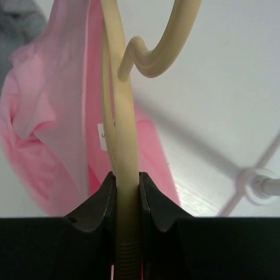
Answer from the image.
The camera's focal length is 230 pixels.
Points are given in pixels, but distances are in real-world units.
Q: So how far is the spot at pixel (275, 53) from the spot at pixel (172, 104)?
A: 21cm.
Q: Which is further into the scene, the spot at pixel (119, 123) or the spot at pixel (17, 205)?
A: The spot at pixel (17, 205).
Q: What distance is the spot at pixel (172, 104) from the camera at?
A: 39cm.
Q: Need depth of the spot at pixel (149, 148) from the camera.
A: 38cm.
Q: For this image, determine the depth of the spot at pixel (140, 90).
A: 39cm.
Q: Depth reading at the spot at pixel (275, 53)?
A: 41cm.
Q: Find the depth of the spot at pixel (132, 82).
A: 39cm.
